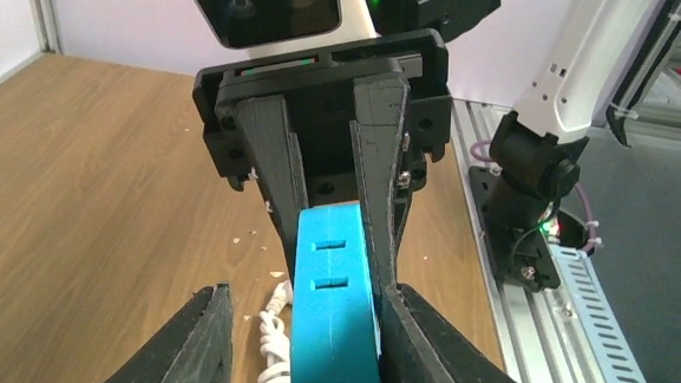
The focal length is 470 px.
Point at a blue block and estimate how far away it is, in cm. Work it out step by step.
Location: (335, 332)
Edge pixels: (293, 321), (374, 314)
Apparent size = √((374 − 293)² + (321 − 314)²) = 81 px
Real size ≈ 1.6 cm
Distance from the camera = focal length × real size ÷ apparent size = 470 × 1.6 ÷ 81 = 9.3 cm
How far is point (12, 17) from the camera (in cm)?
75.4
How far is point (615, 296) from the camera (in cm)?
49.5
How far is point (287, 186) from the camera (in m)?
0.151
